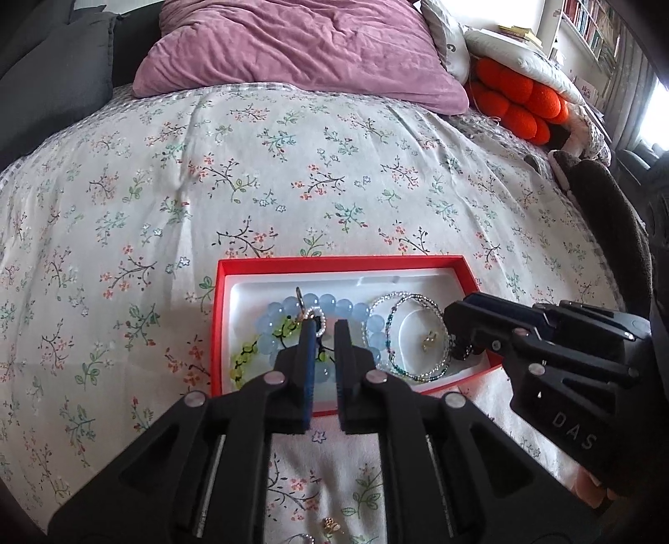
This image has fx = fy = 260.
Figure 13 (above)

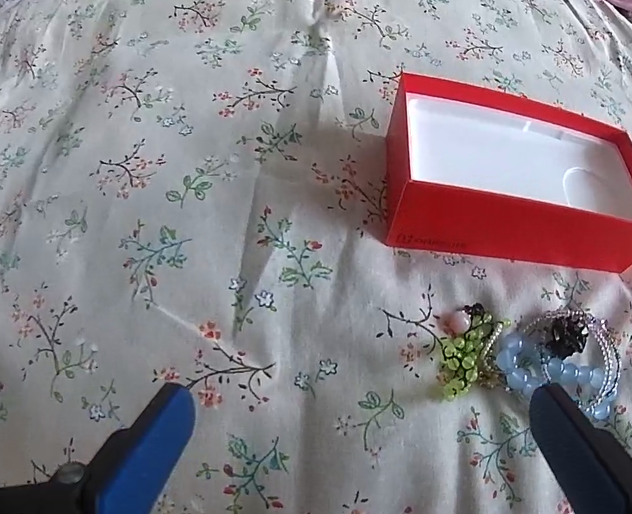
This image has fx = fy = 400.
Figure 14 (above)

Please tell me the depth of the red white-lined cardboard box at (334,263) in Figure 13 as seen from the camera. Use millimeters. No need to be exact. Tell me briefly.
163 millimetres or so.
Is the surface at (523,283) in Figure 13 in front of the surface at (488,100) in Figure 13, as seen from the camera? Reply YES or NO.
YES
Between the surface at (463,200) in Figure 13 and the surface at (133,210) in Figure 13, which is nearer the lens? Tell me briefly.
The surface at (133,210) in Figure 13 is closest.
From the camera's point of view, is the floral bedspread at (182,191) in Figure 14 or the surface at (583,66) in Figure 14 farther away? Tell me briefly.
Farther: the surface at (583,66) in Figure 14
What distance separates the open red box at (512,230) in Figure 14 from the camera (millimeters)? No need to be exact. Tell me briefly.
That's 197 millimetres.
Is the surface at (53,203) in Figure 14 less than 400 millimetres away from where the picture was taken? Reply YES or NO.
YES
